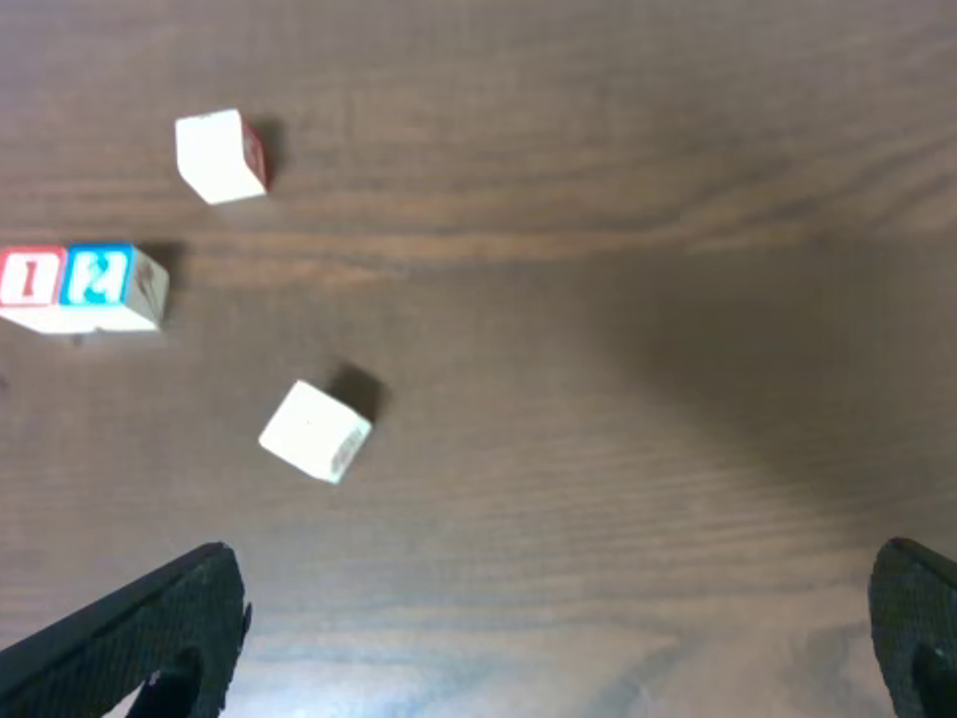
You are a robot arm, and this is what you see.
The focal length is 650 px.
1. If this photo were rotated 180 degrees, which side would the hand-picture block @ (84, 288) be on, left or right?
right
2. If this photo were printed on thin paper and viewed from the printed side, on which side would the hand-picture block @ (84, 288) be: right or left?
left
